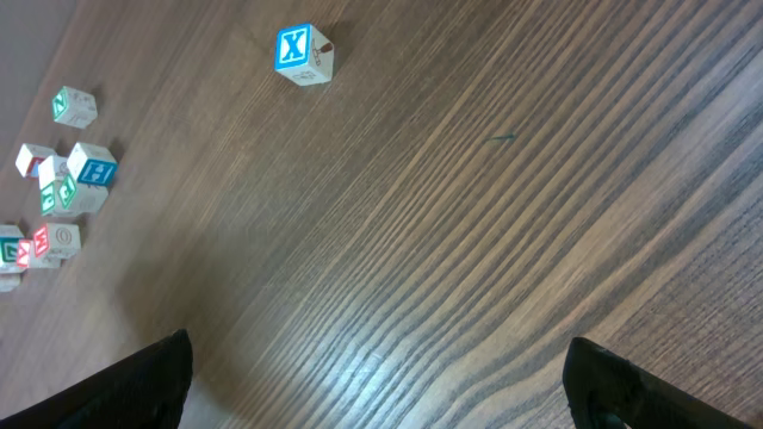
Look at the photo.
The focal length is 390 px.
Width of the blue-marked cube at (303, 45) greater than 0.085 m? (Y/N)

N

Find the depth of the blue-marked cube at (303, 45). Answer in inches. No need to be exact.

Approximately 10 in.

